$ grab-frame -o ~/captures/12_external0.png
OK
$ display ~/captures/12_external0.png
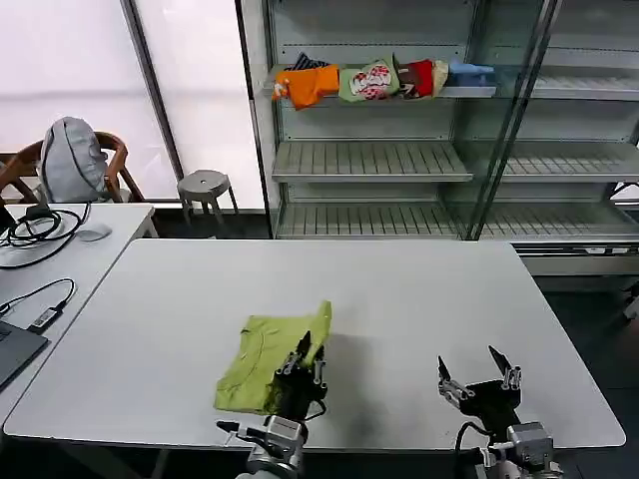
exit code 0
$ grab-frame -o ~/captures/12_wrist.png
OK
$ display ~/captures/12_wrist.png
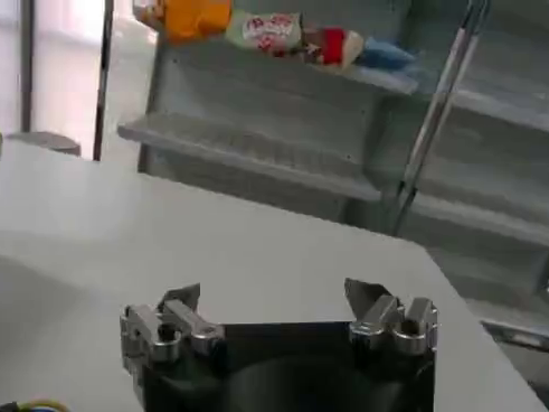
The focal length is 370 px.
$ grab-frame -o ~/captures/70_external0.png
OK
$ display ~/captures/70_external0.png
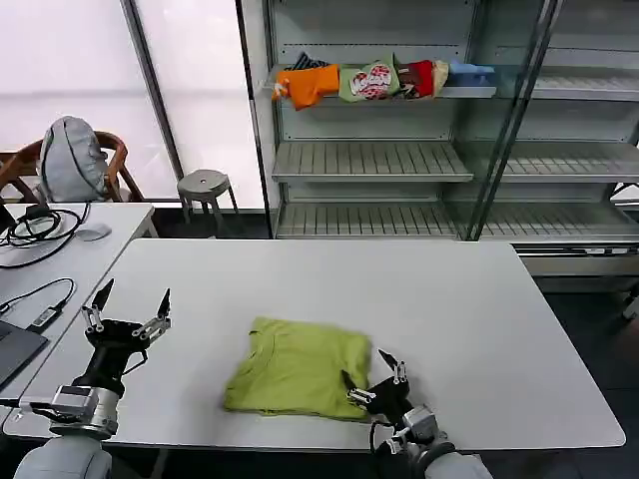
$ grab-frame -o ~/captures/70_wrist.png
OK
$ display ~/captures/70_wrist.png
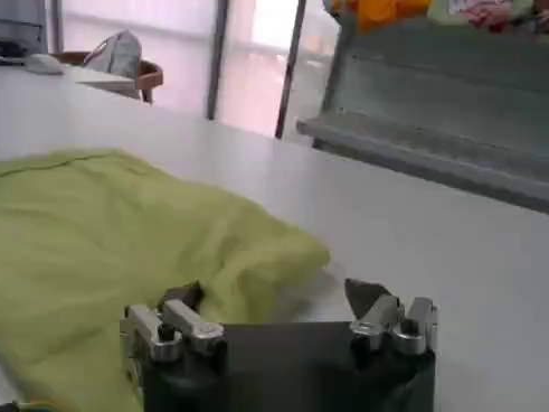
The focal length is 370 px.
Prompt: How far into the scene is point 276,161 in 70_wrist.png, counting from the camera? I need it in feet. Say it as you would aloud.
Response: two feet

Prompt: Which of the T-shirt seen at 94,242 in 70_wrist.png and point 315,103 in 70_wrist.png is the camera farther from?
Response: point 315,103 in 70_wrist.png

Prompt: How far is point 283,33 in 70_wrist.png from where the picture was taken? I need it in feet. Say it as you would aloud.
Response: six feet

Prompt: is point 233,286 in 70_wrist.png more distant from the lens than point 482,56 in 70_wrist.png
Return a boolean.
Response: false

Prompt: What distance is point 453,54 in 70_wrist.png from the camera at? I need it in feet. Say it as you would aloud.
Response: four feet

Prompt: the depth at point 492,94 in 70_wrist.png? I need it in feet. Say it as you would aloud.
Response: four feet

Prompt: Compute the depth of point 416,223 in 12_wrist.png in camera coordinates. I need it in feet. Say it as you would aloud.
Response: five feet

